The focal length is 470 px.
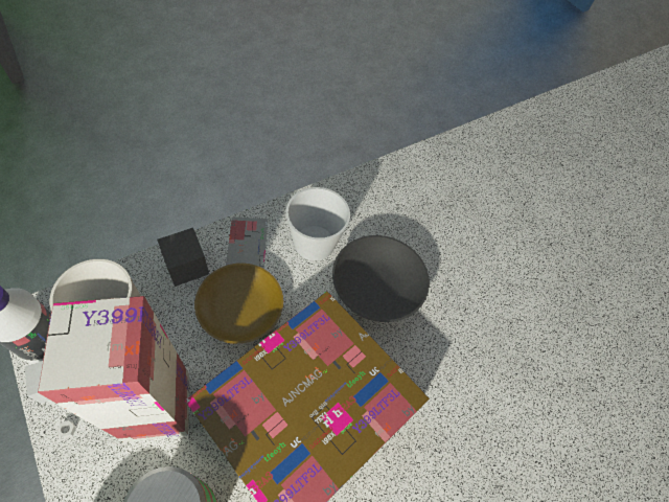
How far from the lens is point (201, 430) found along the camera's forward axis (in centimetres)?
54.4

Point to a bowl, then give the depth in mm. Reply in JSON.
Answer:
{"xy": [381, 278], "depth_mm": 667}

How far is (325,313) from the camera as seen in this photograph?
57.4 centimetres

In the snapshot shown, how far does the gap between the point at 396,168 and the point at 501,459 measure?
44.8cm

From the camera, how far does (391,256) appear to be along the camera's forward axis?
678mm

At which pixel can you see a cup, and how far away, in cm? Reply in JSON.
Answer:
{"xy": [317, 221], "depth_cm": 69.4}

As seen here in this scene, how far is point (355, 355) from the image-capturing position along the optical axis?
1.807ft

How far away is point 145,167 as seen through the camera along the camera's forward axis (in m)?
1.55

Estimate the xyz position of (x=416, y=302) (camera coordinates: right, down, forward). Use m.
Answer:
(0.109, 0.069, 0.633)

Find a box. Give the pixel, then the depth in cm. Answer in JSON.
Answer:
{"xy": [306, 406], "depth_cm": 51.5}

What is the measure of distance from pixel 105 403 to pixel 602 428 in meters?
0.57

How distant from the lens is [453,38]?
206.5 cm

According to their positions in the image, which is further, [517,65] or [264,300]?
[517,65]

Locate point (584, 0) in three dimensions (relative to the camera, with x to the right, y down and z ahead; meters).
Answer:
(1.152, -1.153, 2.222)

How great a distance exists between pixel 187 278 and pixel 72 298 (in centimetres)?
14.1

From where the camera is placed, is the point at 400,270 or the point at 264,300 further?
the point at 400,270

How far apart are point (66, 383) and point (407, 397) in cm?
34.5

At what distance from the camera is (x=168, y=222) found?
4.747 feet

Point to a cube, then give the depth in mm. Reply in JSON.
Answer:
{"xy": [183, 256], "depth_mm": 603}

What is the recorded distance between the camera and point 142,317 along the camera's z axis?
37.4cm

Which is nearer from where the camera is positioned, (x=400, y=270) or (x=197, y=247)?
(x=197, y=247)
